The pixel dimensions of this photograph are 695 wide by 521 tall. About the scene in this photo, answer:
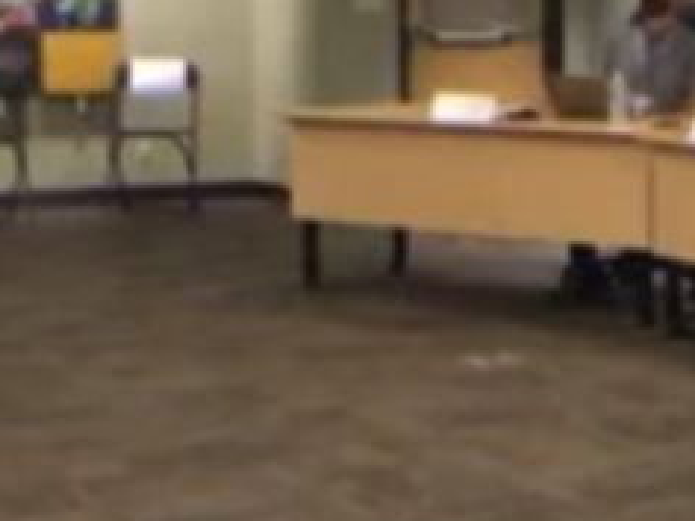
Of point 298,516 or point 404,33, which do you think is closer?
point 298,516

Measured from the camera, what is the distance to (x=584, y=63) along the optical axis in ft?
42.7

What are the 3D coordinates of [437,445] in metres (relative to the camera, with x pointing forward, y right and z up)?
(5.87, 0.22, -0.46)

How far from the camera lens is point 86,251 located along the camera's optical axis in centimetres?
1031

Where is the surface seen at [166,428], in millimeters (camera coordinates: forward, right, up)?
(6226, -468, -438)

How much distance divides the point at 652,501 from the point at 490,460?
1.92 feet

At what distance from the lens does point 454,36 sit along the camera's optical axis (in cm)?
1278

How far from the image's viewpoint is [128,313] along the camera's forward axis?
27.4 ft

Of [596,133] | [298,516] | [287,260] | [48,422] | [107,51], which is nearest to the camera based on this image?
[298,516]

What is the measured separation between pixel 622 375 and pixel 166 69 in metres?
5.87

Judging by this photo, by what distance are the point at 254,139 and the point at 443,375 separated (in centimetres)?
610

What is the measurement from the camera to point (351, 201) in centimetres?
868

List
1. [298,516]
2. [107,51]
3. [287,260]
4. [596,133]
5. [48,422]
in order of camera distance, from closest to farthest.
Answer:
[298,516] → [48,422] → [596,133] → [287,260] → [107,51]

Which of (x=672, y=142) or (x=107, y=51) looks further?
(x=107, y=51)

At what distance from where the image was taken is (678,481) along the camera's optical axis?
5.39m

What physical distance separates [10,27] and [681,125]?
5.07m

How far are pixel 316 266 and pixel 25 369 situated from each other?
6.52 ft

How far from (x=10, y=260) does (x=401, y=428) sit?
4.23 m

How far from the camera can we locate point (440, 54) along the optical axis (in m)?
12.7

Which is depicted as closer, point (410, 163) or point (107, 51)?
point (410, 163)

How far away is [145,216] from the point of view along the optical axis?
1185 cm

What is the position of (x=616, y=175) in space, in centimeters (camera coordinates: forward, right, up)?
(761, 88, 28)

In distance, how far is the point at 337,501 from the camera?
5.30 metres
